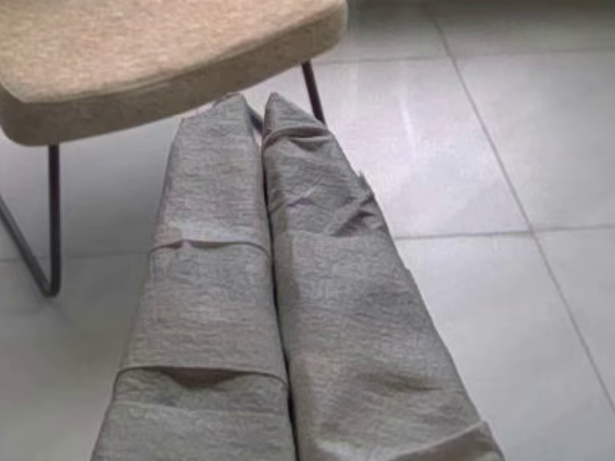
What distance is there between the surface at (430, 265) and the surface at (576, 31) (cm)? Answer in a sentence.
I get 95cm.
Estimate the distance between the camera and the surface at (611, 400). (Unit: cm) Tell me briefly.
157cm, roughly.
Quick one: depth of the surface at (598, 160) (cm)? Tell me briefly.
Roughly 204cm.
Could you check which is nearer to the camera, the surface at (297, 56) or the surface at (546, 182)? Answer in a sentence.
The closer one is the surface at (297, 56).
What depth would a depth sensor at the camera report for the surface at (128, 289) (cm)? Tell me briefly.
Roughly 169cm.
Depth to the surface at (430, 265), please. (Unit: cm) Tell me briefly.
179cm.
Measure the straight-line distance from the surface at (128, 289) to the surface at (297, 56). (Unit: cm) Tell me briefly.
About 51cm.
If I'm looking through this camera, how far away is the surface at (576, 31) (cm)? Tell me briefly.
Roughly 243cm.
